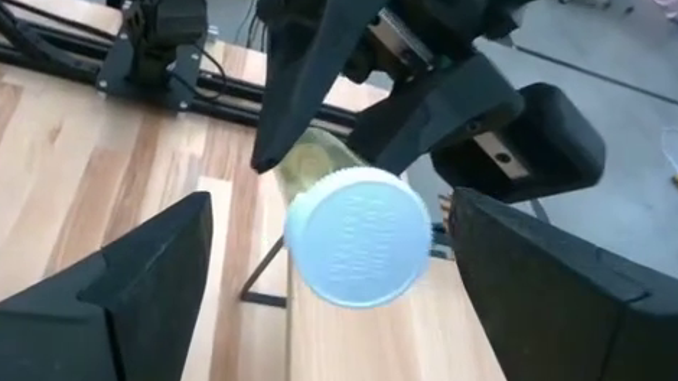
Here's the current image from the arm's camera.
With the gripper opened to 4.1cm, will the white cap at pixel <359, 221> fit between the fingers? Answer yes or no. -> yes
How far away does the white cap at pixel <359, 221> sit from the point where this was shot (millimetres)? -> Estimated at 90mm.
